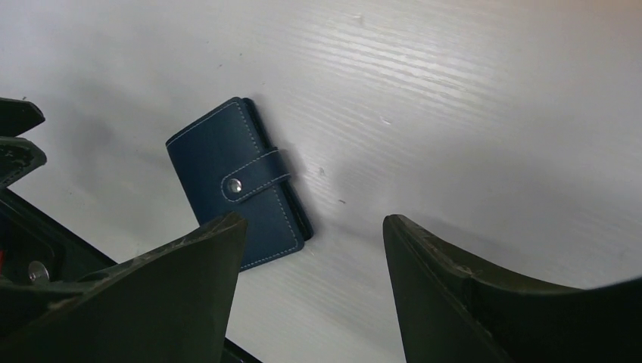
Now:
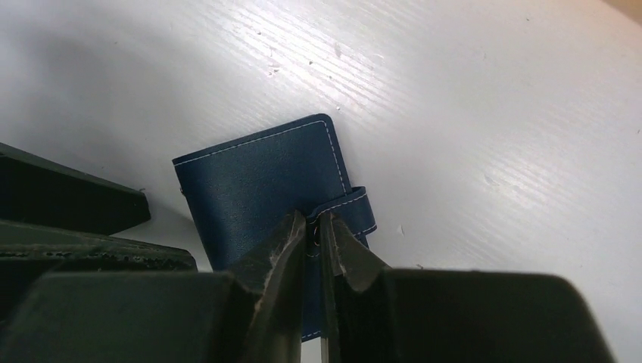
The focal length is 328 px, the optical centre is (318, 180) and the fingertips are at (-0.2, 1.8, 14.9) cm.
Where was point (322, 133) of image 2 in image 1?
[236, 111]
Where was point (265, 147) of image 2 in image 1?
[203, 129]
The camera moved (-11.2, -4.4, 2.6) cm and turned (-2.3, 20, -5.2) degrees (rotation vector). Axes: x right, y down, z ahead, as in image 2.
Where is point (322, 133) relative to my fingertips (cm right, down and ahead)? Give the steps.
Match in image 1: (236, 111)
Lens distortion: small
Without the rotation = (236, 111) rotated by (2.3, -20, 5.2) degrees = (104, 70)
Disparity in x = 104 − 322 = -218 px
Pixels from centre = 104 − 318 = -214 px
Depth = (focal length × move right − pixels from centre × move ahead) ÷ disparity = (328 × (-11.2) − (-214) × 2.6) ÷ (-218) = (-3673.6 − (-556.4)) ÷ (-218) = -3117.2 ÷ (-218) = 14.3 cm
Right of the camera = (x − centre x) × depth ÷ focal length = (322 − 318) × 14.3 ÷ 328 = 0.2 cm
Down from the camera = (y − centre y) × depth ÷ focal length = (133 − 180) × 14.3 ÷ 328 = -2.0 cm
Offset = (right, down, depth) − fingertips = (0.2, -2.0, 14.3) − (-0.2, 1.8, 14.9) = (0.4, -3.8, -0.6) cm
Would closing now pinch that exact spot? no
